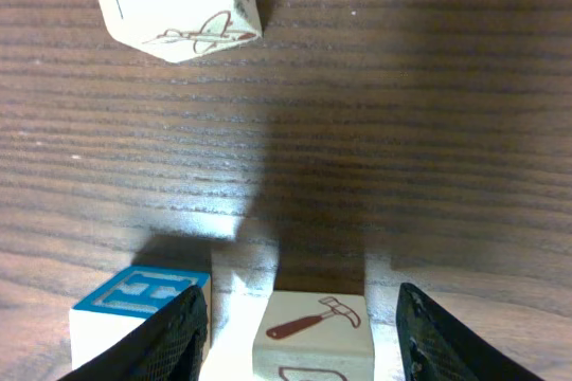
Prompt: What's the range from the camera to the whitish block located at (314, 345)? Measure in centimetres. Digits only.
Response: 8.5

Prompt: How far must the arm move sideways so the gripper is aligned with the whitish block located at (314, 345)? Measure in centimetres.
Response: 0.5 to the right

